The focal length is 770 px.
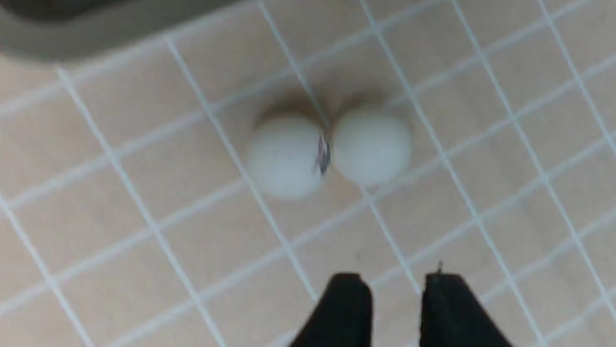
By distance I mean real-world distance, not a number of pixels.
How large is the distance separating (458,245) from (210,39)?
0.527ft

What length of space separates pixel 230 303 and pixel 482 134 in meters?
0.154

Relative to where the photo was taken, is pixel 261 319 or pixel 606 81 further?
pixel 606 81

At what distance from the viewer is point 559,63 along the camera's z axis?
0.412m

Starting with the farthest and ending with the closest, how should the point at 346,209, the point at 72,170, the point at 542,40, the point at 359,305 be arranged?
the point at 542,40, the point at 346,209, the point at 72,170, the point at 359,305

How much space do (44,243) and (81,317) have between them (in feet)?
0.117

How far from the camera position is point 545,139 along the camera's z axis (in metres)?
0.409

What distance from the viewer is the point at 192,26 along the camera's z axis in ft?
1.195

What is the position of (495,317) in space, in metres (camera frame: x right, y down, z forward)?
(0.098, 0.075, 0.399)

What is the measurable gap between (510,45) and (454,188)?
3.29 inches

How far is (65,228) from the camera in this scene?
0.349m

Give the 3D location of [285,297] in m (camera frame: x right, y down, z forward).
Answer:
(-0.010, 0.059, 0.372)

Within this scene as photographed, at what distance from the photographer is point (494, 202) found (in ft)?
1.314

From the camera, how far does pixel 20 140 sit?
1.134 ft

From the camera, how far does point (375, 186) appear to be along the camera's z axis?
0.385 meters

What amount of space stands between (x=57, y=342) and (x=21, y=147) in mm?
85

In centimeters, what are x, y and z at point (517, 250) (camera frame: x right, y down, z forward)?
(11.1, 4.1, 40.3)

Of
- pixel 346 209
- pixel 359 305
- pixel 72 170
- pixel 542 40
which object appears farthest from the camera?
pixel 542 40

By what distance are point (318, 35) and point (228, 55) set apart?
46 millimetres

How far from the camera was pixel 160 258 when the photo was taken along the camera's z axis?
1.177 ft

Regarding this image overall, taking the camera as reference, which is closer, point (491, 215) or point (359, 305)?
point (359, 305)

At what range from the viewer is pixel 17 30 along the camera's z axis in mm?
263

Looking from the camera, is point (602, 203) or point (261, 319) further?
point (602, 203)
